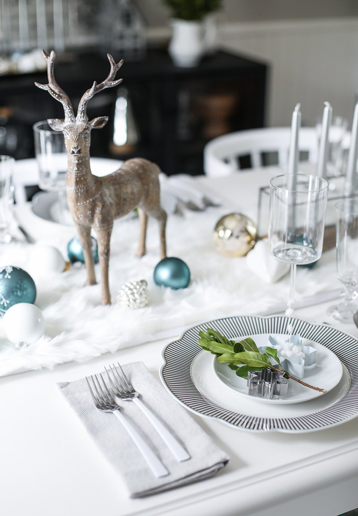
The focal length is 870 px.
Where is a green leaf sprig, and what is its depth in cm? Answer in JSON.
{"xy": [243, 355], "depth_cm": 107.2}
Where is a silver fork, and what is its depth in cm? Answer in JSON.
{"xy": [113, 408], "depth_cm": 104.9}
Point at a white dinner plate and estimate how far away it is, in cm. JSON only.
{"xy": [295, 390], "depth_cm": 106.6}
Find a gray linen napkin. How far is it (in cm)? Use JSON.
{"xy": [126, 446], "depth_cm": 98.7}
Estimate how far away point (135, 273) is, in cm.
140.1
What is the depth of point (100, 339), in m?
1.195
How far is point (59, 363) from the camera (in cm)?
115.9
